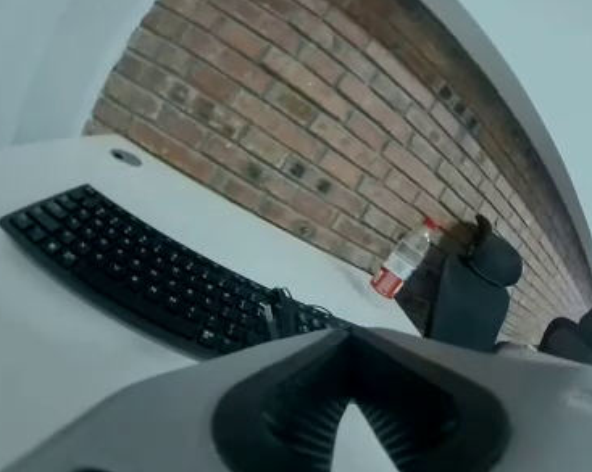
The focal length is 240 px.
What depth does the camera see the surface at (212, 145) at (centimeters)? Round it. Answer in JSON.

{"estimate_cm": 58}

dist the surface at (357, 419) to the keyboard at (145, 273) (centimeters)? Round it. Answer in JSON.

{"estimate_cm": 28}

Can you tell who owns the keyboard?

No, I can't tell from a photo.

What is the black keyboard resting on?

The keyboard is resting on the white desk.

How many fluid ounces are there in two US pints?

32 US fluid ounces.

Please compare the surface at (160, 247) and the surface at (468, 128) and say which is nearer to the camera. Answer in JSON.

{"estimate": "surface at (160, 247)"}

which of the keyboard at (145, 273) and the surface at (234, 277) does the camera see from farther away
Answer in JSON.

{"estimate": "surface at (234, 277)"}

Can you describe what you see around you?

I see a white desk against a brick wall, with a black keyboard lying on it. Farther along are a clear plastic bottle and some black chairs. My dark gripper fingers are at the bottom of the view.

